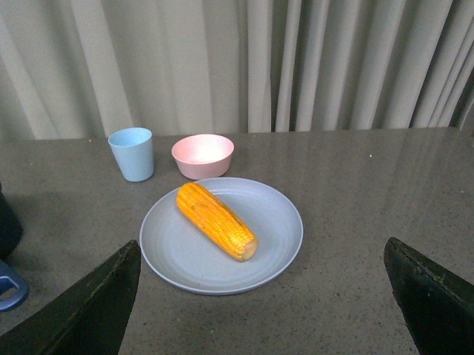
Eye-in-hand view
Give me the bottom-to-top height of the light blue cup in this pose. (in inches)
It's 3.2 inches tall.
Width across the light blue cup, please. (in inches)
roughly 2.6 inches
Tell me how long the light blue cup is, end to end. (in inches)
Roughly 4.1 inches.
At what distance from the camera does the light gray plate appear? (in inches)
The camera is 16.2 inches from the light gray plate.
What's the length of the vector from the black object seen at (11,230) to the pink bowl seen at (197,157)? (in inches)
Straight line: 13.3 inches.
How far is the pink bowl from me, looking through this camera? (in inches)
24.5 inches.
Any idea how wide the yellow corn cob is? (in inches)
Something like 2.0 inches.
